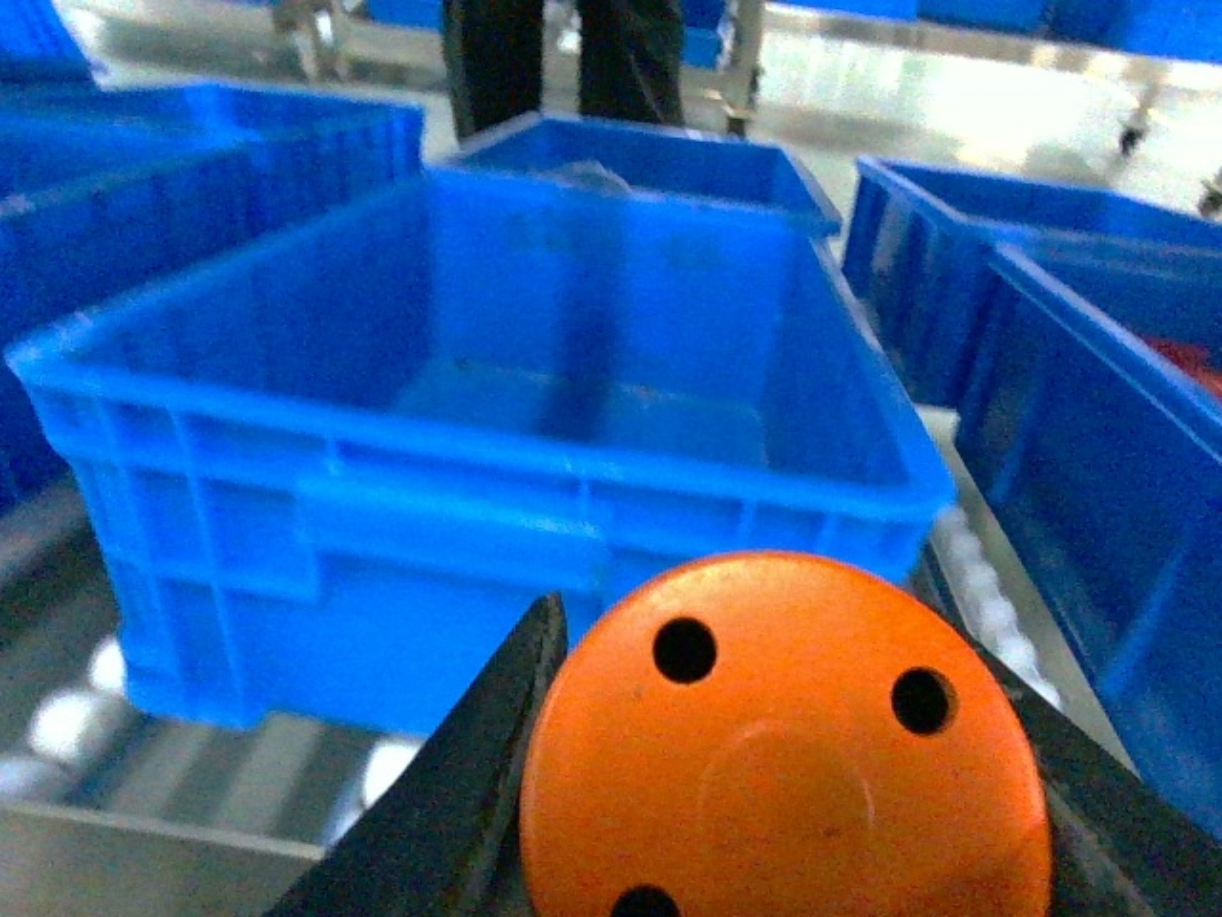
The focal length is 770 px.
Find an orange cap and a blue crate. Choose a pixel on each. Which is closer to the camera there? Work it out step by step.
Orange cap: at (774, 740), depth ≈ 6.4 cm
Blue crate: at (464, 396), depth ≈ 64.9 cm
Comparison: 6.4 < 64.9
Closer: orange cap
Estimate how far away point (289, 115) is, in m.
0.984
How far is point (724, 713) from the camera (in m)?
0.065
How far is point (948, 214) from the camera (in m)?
0.662
